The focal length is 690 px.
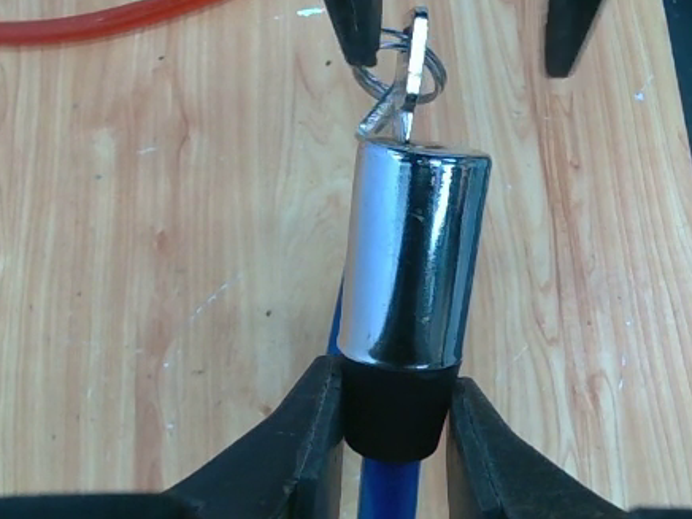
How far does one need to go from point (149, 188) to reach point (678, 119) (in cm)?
26.4

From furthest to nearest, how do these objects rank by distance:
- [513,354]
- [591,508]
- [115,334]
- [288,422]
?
[115,334] → [513,354] → [288,422] → [591,508]

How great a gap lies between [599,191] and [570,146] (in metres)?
0.026

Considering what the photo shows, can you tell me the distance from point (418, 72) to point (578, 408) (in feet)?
0.697

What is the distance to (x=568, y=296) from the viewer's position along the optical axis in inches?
11.94

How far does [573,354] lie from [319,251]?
0.422 ft

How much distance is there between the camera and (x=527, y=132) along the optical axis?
0.329 meters

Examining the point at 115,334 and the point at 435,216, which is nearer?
the point at 435,216

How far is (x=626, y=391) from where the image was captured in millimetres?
287

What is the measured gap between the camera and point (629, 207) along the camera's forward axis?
30.9 centimetres

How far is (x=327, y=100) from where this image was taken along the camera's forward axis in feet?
1.174

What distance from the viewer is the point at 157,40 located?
391 mm

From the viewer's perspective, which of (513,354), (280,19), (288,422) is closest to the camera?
(288,422)

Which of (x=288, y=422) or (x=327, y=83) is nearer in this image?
(x=288, y=422)

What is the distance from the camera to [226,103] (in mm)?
370

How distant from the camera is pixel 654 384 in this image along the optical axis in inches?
11.20

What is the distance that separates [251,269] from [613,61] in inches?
8.05

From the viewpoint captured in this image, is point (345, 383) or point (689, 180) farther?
point (689, 180)

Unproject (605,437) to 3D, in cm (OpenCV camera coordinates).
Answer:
(11.2, 7.7, 28.3)

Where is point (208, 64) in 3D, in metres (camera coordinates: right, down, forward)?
(-0.072, -0.103, 0.379)

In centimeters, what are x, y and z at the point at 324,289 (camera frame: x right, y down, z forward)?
(-0.9, 1.5, 33.0)

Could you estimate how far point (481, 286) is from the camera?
0.313m

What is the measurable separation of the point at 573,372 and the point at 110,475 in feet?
0.723
